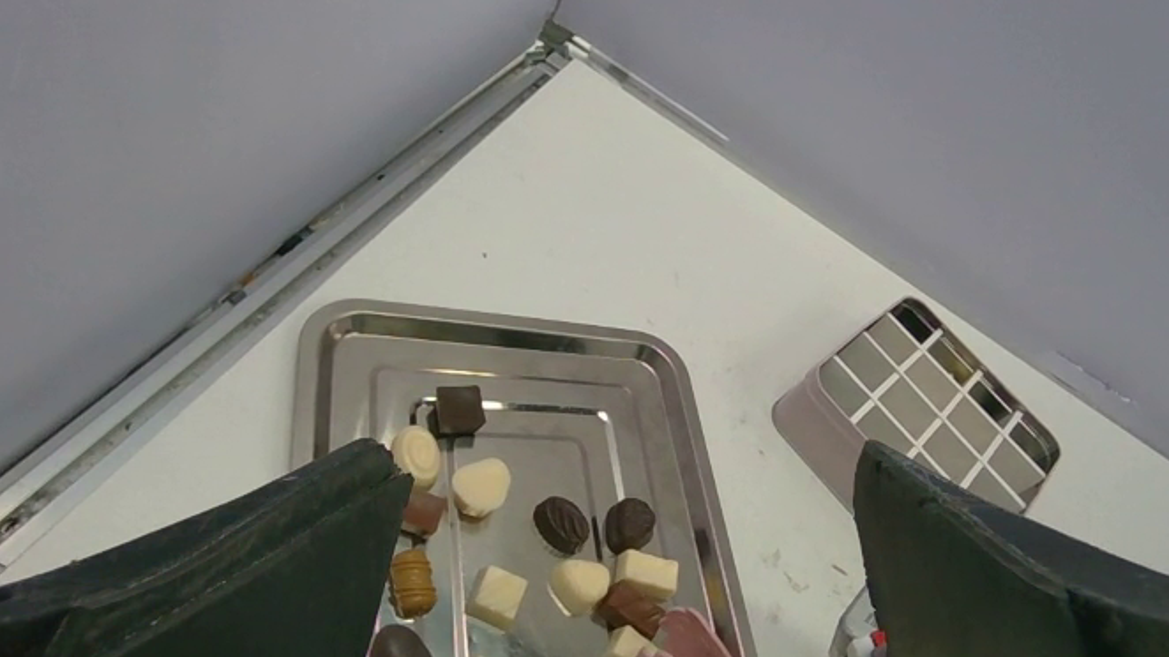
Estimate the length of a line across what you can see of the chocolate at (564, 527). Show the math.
Actual size ≈ 3.4 cm
Edge pixels: (540, 503), (581, 544)
Apparent size = √((581 - 540)² + (544 - 503)²) = 58 px
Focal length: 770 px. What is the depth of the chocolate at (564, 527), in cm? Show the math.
Distance from the camera = focal length × actual size / apparent size = 770 × 3.4 / 58 = 45.1 cm
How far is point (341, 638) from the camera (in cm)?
12.1
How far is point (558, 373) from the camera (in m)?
0.520
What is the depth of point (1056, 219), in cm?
70.7
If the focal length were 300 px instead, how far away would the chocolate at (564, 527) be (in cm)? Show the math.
Distance from the camera = focal length × actual size / apparent size = 300 × 3.4 / 58 = 17.6 cm
